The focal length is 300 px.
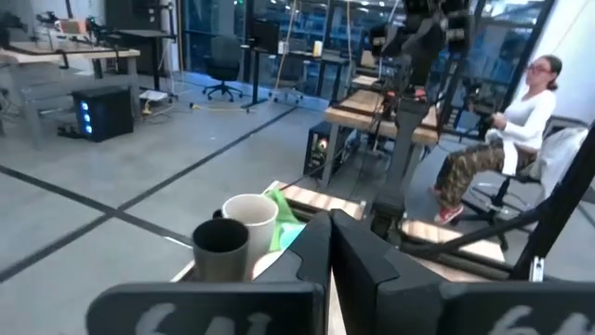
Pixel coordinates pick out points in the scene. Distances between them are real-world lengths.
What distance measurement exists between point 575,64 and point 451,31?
368.4 cm

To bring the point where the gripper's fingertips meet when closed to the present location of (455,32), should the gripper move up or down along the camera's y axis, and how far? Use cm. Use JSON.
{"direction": "up", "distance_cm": 25.2}

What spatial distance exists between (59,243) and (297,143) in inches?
102.23

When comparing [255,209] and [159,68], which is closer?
[255,209]

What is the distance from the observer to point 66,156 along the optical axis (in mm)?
2808

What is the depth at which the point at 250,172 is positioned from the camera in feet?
9.863

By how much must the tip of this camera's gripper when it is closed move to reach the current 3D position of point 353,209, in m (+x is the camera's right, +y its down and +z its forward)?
(0.168, 0.113, 0.903)

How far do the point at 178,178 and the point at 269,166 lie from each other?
90.8cm

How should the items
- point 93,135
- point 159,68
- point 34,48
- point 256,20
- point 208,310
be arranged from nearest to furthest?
1. point 208,310
2. point 34,48
3. point 93,135
4. point 256,20
5. point 159,68

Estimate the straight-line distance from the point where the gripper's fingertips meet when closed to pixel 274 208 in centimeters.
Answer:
38.3

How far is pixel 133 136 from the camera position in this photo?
3449 mm

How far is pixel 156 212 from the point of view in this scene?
7.299ft

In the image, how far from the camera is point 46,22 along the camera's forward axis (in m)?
2.977

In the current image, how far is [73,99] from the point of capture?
301.7cm

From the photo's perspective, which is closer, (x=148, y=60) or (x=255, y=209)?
(x=255, y=209)

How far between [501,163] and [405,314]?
8.318 ft

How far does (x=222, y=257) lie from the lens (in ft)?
1.220

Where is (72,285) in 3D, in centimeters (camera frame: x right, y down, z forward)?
(-120.4, 60.4, 156.9)

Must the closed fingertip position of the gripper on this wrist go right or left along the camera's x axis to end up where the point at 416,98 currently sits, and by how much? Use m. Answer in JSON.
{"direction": "right", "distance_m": 0.285}

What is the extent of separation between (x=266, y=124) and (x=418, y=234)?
145.43 inches

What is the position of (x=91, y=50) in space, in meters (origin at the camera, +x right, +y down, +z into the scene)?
(-2.066, -1.183, 2.944)

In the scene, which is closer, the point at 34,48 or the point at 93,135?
the point at 34,48

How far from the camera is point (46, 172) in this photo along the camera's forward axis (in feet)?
8.240

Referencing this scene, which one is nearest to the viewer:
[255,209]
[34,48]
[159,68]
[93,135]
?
[255,209]

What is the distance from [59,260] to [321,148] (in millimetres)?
2108

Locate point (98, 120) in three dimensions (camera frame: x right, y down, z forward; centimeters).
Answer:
(-212.6, -52.4, 313.2)

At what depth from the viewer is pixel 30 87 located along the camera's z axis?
2.689m
